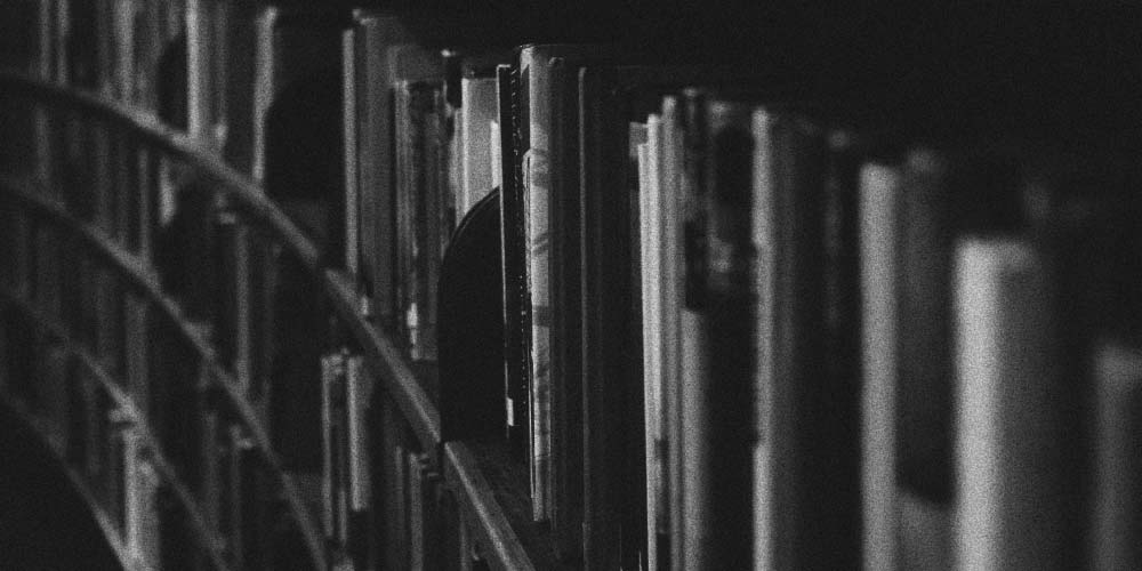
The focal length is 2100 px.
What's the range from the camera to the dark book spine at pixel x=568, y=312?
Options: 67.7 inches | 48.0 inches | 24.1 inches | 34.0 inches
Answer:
48.0 inches
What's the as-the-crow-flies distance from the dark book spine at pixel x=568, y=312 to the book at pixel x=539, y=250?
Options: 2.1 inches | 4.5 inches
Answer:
2.1 inches
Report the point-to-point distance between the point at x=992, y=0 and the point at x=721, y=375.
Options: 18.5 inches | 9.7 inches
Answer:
9.7 inches
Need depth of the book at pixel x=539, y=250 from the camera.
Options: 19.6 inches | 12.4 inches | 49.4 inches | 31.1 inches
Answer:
49.4 inches
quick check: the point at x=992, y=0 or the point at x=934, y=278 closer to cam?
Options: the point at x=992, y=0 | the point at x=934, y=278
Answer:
the point at x=934, y=278
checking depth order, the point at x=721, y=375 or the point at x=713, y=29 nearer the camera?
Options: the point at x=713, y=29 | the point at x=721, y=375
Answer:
the point at x=721, y=375
